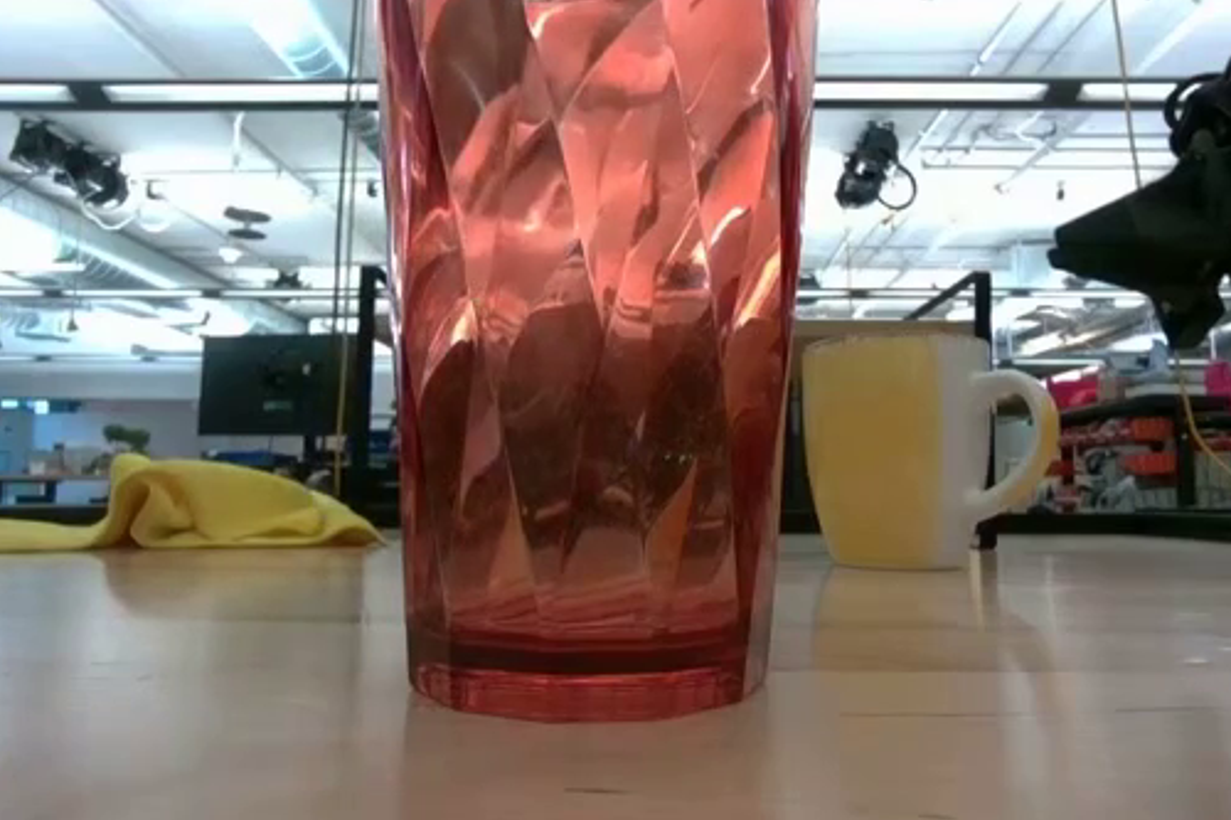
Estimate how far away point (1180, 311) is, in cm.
44.0
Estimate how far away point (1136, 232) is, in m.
0.402
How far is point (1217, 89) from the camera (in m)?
0.419
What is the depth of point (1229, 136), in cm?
42.3
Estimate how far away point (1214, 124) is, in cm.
42.9
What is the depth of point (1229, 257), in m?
0.418
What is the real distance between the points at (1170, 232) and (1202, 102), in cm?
9.6
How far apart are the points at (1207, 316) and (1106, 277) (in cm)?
7.3
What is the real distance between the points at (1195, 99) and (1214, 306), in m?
0.114
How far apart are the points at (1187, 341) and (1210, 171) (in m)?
0.121
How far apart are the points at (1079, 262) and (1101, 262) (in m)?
0.011
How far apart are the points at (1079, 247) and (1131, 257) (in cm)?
4.0
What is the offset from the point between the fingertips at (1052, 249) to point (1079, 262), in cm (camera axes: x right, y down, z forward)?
1.6, 0.6, 0.3
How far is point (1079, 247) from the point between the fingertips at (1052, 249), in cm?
1.7
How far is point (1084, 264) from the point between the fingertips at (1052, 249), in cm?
2.0
